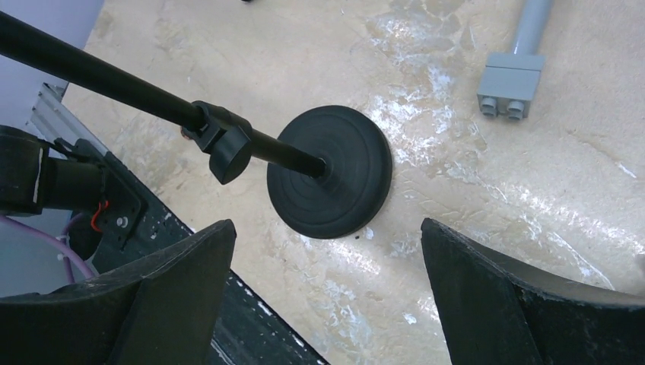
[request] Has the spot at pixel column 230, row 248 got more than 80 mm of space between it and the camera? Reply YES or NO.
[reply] YES
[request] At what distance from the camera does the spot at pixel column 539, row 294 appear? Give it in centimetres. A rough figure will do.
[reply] 7 cm.
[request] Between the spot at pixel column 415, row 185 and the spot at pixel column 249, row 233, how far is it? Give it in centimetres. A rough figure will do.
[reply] approx 17 cm
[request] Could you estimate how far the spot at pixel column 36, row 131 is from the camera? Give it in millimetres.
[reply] About 566 mm from the camera.
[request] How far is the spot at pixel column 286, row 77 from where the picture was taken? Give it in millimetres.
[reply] 328 mm.
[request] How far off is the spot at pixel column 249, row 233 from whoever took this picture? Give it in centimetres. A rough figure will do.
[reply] That's 32 cm.
